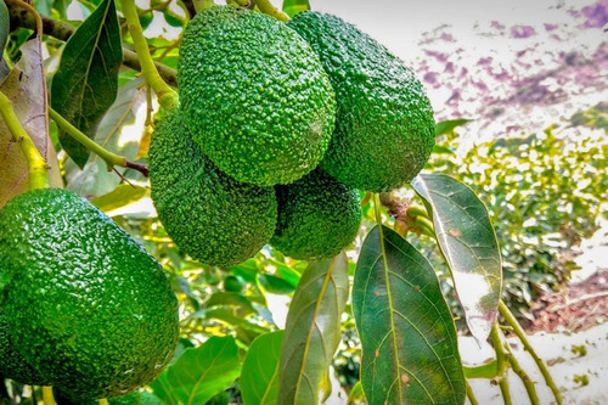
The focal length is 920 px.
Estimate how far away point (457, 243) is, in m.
0.530
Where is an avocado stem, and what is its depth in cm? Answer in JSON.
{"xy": [95, 146], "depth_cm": 53.1}
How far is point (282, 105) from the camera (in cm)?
43.0
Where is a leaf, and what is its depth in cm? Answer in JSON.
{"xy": [404, 326], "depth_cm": 55.4}
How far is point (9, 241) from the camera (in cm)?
44.9
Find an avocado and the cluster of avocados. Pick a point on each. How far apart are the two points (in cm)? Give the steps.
Avocado: pixel (254, 96), depth ≈ 43.0 cm
Cluster of avocados: pixel (281, 135), depth ≈ 43.1 cm
Gap across the image ≈ 2.2 cm
Depth gap = 43.1 - 43.0 = 0.1 cm
Total distance = √(gap across the image² + depth gap²) = √(2.2² + 0.1²) = 2.2 cm
